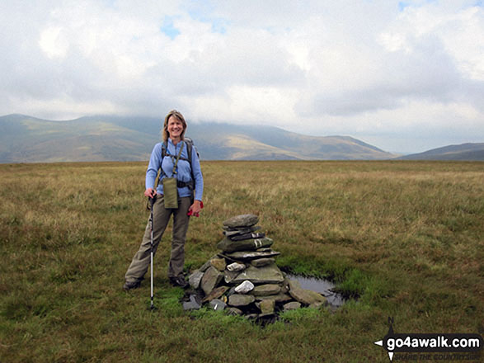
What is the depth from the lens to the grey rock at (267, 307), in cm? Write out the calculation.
Edges: (258, 306), (275, 306)
Actual size parallel to the image plane ≈ 32.3 cm
Size in pixels = 275 - 258 = 17 px
Focal length ≈ 280 px
Depth = focal length * actual size / size in pixels = 280 * 32.3 / 17 = 532.0 cm
